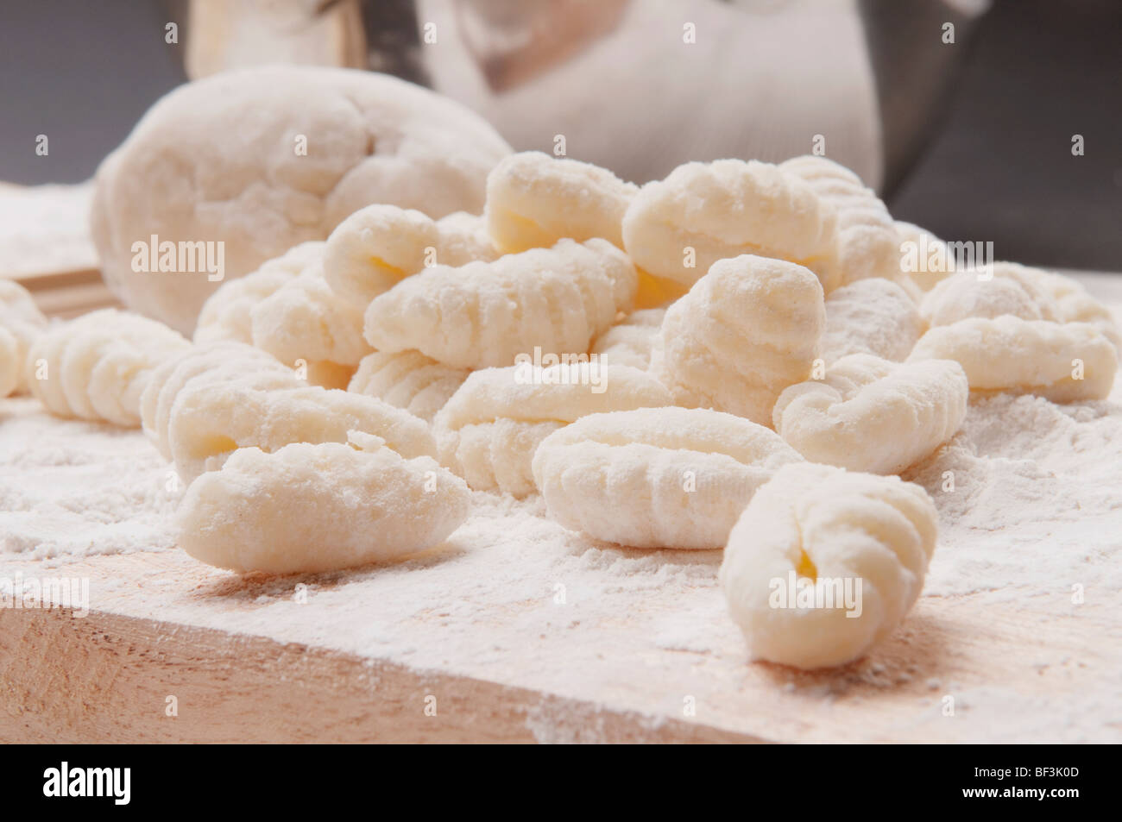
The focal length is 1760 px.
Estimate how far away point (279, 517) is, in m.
0.21
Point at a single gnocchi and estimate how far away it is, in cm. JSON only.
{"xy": [318, 509], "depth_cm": 21.3}
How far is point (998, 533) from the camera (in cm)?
22.0
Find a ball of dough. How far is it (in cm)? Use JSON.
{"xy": [277, 169], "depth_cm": 31.7}
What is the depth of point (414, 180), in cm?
31.8
